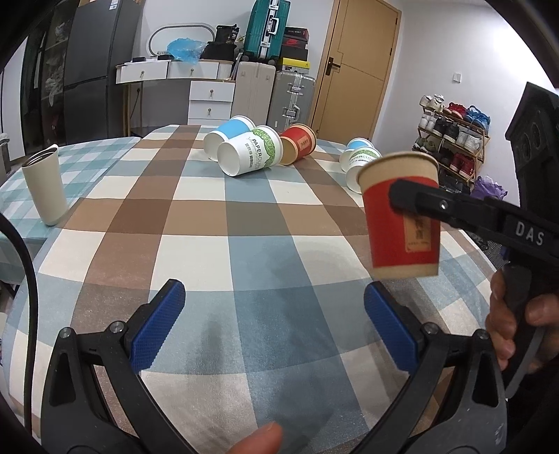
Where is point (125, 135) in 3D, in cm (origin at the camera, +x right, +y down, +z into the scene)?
(-139.8, -79.5, 154.0)

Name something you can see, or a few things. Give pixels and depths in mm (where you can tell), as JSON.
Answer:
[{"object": "green-printed cup", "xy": [250, 154], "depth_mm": 295}, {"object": "blue cup", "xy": [229, 134]}, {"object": "red cup", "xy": [299, 143], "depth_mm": 374}, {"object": "beige tumbler", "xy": [45, 189]}]

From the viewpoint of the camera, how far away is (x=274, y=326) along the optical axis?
13.9 centimetres

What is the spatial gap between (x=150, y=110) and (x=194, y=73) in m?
0.70

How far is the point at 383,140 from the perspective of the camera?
2.43 meters

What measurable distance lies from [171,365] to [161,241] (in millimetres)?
117

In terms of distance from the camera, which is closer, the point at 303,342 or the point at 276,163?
the point at 303,342

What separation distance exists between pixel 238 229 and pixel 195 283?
0.259 ft

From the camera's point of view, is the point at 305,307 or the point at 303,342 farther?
the point at 305,307

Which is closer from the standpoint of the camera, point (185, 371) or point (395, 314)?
point (395, 314)

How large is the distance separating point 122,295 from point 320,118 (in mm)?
2548

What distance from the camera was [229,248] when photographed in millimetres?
194

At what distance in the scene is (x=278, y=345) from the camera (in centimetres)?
12.8

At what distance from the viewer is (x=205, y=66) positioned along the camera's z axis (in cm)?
126.8

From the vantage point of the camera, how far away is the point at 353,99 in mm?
2191

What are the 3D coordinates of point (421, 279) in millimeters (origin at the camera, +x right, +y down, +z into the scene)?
(172, 70, 202)

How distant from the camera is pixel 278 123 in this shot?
1683mm

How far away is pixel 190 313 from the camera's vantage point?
133 millimetres
